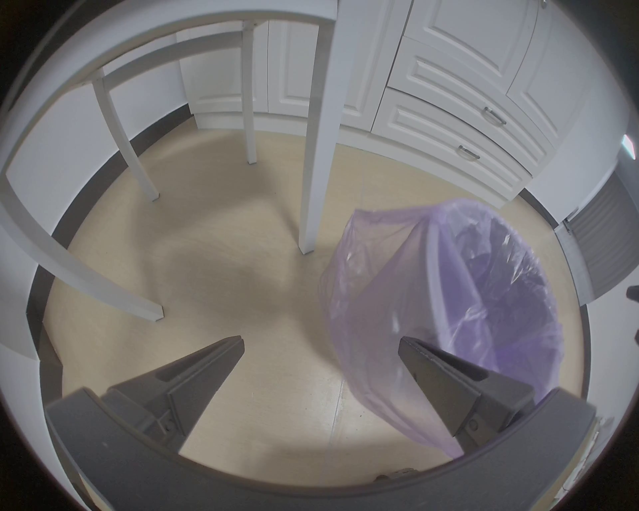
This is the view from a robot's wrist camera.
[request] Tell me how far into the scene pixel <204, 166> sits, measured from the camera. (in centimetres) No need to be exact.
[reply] 47 centimeters.
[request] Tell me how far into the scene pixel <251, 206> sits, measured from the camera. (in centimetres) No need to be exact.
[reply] 40 centimeters.
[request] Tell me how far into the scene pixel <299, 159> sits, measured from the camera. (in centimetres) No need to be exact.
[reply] 53 centimeters.
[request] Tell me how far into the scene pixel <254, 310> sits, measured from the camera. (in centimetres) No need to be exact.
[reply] 29 centimeters.
